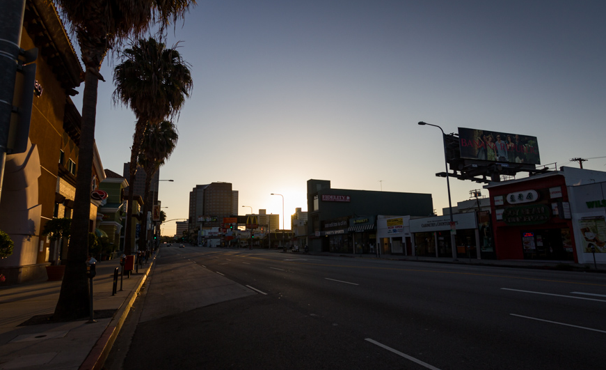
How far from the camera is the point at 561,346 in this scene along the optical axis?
5439mm

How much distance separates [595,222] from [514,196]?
227 inches

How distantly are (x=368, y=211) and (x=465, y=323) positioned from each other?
58808 millimetres

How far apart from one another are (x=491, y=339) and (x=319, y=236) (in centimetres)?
5634

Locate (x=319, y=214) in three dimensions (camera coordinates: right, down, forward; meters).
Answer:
(3.02, 5.38, 61.58)

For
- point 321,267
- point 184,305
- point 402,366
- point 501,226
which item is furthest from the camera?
point 501,226

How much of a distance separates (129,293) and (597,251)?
94.5 ft

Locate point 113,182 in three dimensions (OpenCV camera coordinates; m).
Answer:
(-23.15, -0.31, 40.79)

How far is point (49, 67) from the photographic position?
16.7 metres

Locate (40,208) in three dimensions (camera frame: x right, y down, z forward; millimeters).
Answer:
(-12793, 1159, 16210)

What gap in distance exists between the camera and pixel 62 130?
776 inches

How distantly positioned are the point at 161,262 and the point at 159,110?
70.6ft

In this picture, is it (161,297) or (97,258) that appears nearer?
(161,297)

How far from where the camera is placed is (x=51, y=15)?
48.6 ft

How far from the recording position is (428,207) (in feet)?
232

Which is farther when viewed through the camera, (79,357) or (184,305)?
(184,305)

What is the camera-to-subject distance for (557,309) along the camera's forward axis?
8.04m

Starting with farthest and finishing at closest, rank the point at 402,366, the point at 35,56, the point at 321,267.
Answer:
the point at 321,267, the point at 402,366, the point at 35,56

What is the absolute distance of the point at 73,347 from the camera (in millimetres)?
5790

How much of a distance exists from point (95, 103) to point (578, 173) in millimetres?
31789

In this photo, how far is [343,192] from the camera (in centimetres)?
6353

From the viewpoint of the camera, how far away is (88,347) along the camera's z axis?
5.78 metres

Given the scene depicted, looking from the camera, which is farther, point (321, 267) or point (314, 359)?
point (321, 267)
